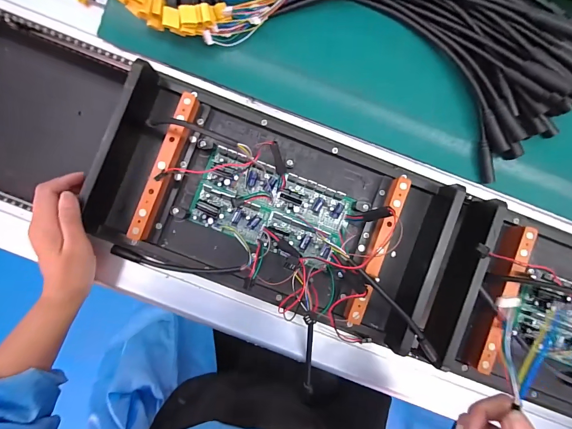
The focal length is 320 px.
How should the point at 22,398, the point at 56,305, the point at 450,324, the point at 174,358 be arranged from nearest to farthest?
1. the point at 22,398
2. the point at 56,305
3. the point at 450,324
4. the point at 174,358

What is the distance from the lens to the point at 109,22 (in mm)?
354

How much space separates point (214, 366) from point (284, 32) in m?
0.495

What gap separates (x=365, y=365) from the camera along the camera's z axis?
41.0cm

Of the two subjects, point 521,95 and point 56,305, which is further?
point 521,95

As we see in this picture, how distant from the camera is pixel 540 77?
12.41 inches

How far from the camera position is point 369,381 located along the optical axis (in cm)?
39.1

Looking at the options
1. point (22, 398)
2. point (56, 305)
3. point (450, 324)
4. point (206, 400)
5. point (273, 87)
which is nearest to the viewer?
point (22, 398)

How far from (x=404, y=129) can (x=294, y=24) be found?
171 mm

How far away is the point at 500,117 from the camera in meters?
0.338

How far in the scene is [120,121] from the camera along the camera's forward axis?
31.7 cm

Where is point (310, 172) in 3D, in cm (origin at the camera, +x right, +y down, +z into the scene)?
(2.9, -4.9, 36.9)

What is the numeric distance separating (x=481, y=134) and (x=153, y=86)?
0.371 meters

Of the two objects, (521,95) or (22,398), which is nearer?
(22,398)

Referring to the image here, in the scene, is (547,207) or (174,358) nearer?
(547,207)

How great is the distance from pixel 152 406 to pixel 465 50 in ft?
1.920

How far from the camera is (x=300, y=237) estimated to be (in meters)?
0.356

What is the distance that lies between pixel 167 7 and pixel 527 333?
1.719 ft

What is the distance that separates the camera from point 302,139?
1.206 ft

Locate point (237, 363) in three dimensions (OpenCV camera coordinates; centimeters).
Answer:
(-8.9, 27.1, 57.3)

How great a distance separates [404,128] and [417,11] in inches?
4.93

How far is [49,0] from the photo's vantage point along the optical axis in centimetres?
36.2

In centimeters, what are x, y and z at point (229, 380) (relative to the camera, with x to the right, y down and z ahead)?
(-8.7, 25.6, 48.5)
